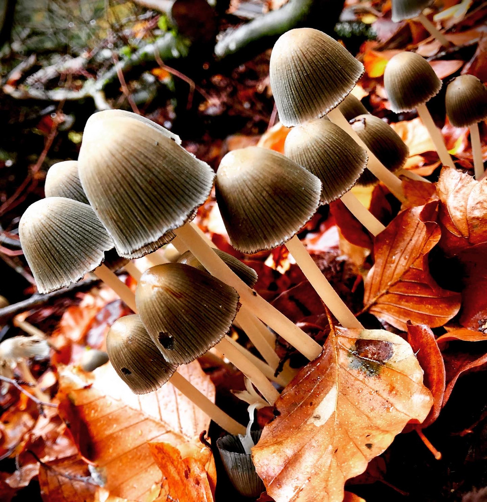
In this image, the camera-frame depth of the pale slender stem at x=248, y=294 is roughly 197 millimeters.
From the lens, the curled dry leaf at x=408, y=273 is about 216 millimeters away.
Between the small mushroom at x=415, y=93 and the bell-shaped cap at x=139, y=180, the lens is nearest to the bell-shaped cap.
